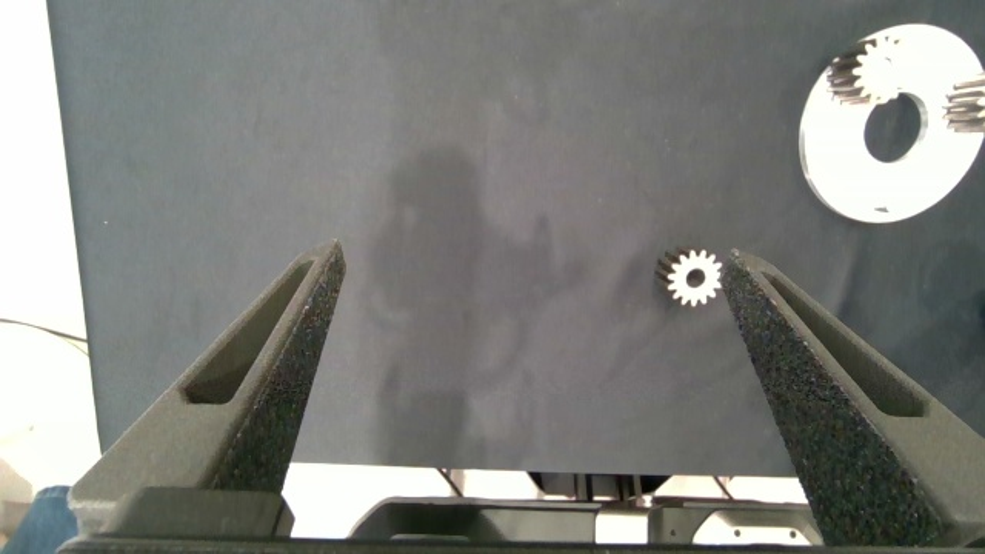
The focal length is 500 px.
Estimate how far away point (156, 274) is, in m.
0.360
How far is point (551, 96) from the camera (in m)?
0.352
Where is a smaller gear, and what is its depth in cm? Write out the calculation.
Position in the image: (688, 270)
Edge pixels: (686, 303), (690, 249)
Apparent size = sqrt((690 - 686)^2 + (303 - 249)^2) = 54 px
Physical size ≈ 4.0 cm
Distance from the camera = focal length * physical size / apparent size = 500 * 4.0 / 54 = 37.0 cm
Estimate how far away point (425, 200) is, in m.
0.363
